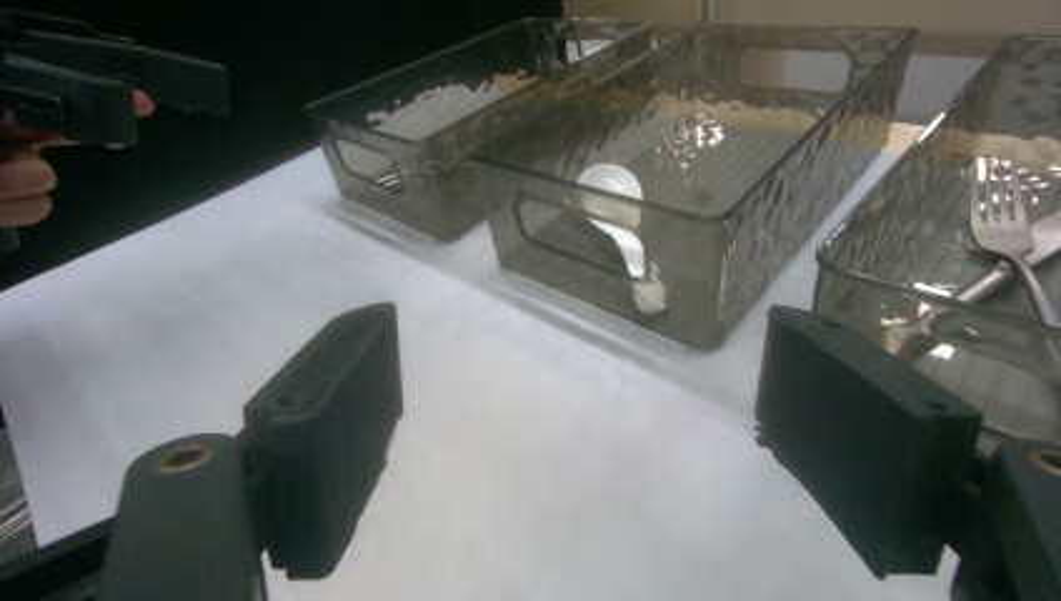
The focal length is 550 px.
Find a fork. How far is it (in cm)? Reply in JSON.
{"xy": [997, 201], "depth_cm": 30.7}
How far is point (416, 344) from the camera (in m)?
0.30
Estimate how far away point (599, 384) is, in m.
0.26
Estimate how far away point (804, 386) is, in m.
0.08
